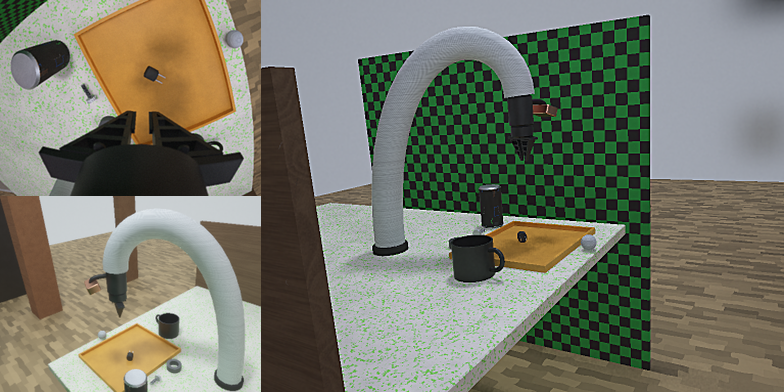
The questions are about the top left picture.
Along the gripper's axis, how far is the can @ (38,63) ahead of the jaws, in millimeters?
About 96 mm.

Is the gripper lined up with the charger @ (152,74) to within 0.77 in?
No.

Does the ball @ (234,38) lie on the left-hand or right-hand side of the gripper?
Right.

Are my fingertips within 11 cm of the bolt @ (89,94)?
No.

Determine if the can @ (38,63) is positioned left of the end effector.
Yes.

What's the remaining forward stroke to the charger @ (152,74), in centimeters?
About 18.2 cm.

